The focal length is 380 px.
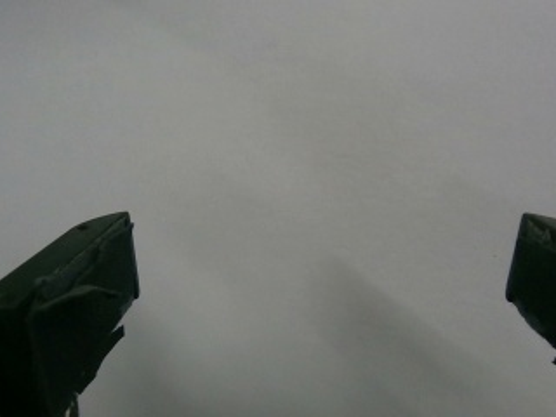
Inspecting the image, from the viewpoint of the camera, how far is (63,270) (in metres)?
0.06

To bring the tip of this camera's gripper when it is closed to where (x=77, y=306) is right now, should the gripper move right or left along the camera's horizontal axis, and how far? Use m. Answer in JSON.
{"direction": "left", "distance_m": 0.045}

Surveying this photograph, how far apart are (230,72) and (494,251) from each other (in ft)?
0.49

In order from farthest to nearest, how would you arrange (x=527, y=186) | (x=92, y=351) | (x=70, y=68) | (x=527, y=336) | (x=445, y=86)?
(x=70, y=68) → (x=445, y=86) → (x=527, y=186) → (x=527, y=336) → (x=92, y=351)

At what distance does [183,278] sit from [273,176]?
0.06m

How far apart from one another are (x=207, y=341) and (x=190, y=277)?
0.088 ft

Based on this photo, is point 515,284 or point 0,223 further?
point 0,223

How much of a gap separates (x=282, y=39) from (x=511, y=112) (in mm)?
121

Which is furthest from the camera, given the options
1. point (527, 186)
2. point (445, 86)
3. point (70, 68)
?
point (70, 68)

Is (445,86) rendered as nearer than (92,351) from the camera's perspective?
No

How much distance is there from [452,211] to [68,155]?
0.18 meters

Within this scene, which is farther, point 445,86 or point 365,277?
point 445,86

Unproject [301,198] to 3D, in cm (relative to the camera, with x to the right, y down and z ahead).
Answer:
(1.0, -0.4, 16.6)

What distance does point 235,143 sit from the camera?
18.0 cm

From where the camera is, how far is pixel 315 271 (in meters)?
0.15

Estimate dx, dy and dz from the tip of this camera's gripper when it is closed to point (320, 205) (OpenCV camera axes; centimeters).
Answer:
(0.8, -0.8, 5.2)

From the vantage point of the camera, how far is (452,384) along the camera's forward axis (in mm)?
134

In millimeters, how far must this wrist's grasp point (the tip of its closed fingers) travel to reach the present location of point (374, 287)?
52

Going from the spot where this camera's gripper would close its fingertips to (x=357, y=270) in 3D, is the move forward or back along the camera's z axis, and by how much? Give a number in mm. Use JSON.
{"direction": "forward", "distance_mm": 40}

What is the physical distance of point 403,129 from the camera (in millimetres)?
176

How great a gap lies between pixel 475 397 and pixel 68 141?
209 millimetres

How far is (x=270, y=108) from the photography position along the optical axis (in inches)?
7.35

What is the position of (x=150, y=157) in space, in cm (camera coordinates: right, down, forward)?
(-6.1, -2.5, 18.1)

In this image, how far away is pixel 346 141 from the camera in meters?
0.18

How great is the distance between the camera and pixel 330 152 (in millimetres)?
174

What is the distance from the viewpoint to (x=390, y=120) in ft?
0.58

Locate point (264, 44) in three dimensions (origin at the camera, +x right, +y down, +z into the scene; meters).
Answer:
(-0.007, -0.089, 0.203)
